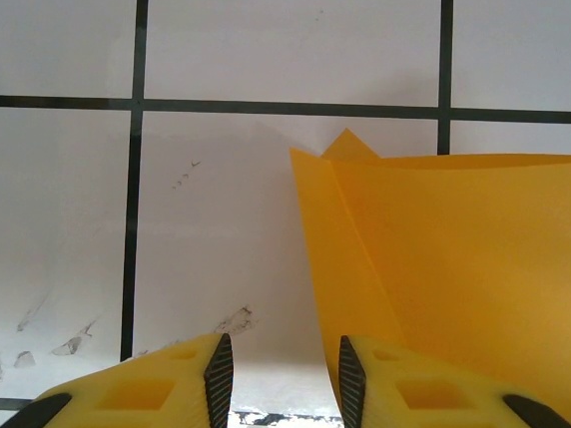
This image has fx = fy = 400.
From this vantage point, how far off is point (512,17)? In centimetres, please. 12.6 cm
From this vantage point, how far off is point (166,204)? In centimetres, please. 12.8 cm
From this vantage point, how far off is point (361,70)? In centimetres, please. 12.7 cm
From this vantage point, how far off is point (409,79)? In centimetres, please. 12.6 cm
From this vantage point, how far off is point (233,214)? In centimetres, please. 12.7 cm
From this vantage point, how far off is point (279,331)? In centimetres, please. 12.7 cm
